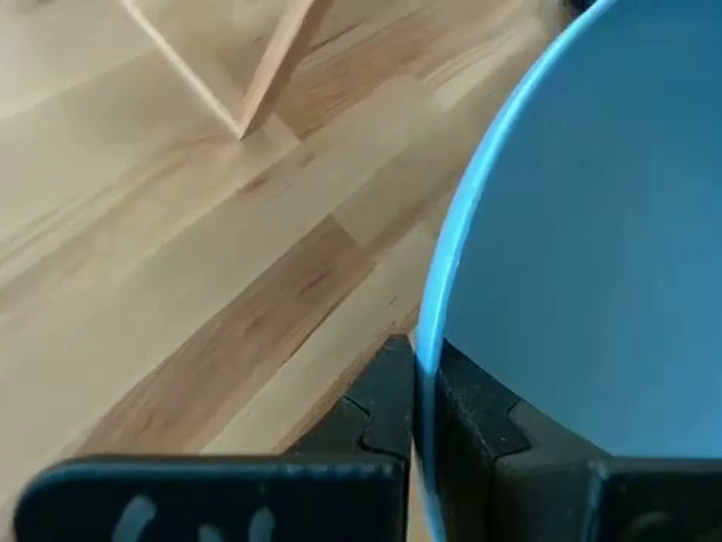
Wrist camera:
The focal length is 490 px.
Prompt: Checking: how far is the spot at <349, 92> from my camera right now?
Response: roughly 33.7 centimetres

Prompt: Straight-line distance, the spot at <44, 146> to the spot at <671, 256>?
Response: roughly 27.4 centimetres

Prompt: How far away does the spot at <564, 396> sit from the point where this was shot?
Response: roughly 13.5 centimetres

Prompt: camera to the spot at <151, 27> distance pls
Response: roughly 27.9 centimetres

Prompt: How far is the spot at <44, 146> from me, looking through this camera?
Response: roughly 24.2 centimetres

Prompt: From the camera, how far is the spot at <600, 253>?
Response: roughly 13.4 centimetres

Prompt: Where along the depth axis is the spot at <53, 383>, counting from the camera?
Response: roughly 21.7 centimetres

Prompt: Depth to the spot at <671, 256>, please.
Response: roughly 14.7 centimetres

